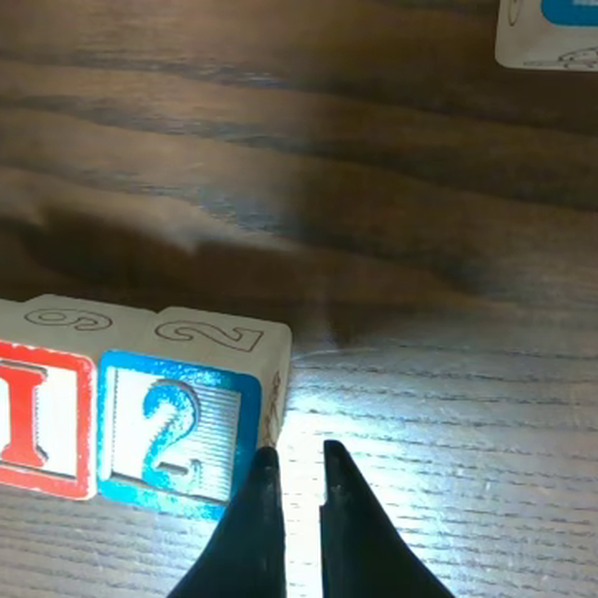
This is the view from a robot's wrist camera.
Must the jaws be moved left so they line up with the blue-edged block seen at <178, 407>? (Y/N)
Answer:
Y
What vertical offset, in the gripper frame, lies between the blue-edged block seen at <178, 407> and the gripper's approach axis (millimetres)?
Answer:
up 15
